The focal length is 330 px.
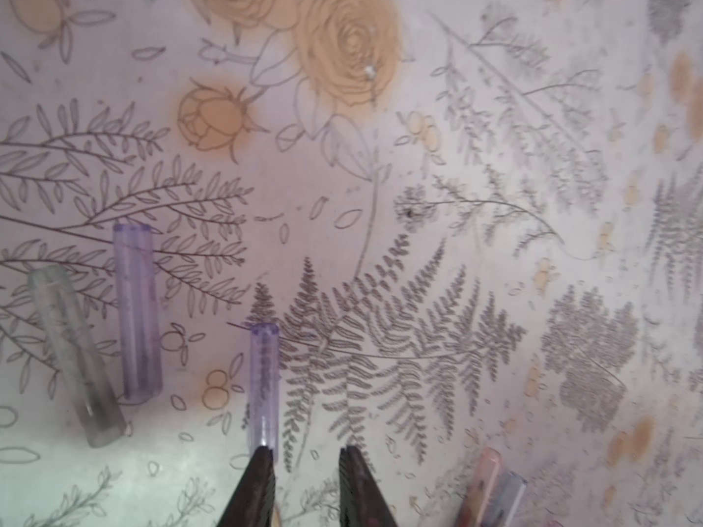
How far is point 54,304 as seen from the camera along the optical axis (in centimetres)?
7.5

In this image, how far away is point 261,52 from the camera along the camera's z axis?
9.7cm

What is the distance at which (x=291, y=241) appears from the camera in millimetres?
110

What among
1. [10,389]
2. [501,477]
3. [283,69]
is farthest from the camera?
[501,477]

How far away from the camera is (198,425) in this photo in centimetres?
10.0

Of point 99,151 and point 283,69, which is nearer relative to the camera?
point 99,151

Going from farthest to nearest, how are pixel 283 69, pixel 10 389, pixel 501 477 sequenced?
1. pixel 501 477
2. pixel 283 69
3. pixel 10 389

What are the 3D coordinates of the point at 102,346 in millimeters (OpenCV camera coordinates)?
(-70, 22, 83)

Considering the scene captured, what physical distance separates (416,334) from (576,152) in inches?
5.10

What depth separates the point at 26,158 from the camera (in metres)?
0.07

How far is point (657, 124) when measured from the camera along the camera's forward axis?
0.23 m

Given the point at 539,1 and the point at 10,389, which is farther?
the point at 539,1

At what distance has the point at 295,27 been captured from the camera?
0.10 meters

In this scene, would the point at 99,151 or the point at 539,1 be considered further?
the point at 539,1

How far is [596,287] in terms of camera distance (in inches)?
8.68

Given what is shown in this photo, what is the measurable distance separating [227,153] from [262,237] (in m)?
0.03

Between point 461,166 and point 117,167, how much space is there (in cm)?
12.8

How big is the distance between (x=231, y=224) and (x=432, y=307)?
92 millimetres

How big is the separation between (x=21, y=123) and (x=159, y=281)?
1.86 inches

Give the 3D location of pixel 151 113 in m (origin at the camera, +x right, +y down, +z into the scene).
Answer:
(-0.055, -0.038, 0.084)

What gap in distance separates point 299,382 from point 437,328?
6.7 cm

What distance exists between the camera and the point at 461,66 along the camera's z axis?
0.461 feet

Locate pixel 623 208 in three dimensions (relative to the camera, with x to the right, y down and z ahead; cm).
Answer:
(16.3, -3.1, 22.5)
